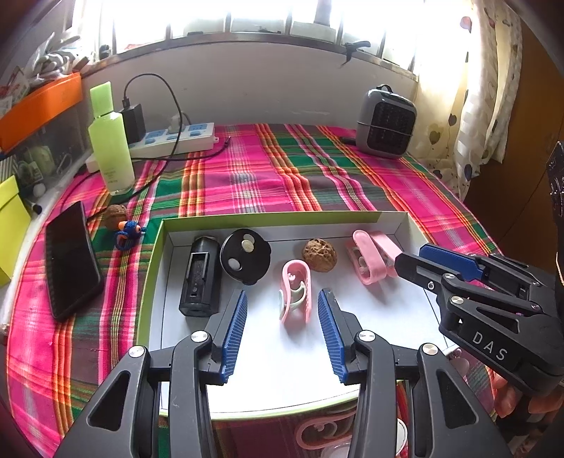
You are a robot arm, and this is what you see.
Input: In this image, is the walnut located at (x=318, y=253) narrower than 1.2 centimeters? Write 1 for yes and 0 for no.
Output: 0
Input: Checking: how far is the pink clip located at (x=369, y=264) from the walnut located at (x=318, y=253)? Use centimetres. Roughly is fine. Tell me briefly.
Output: Somewhere around 4 centimeters.
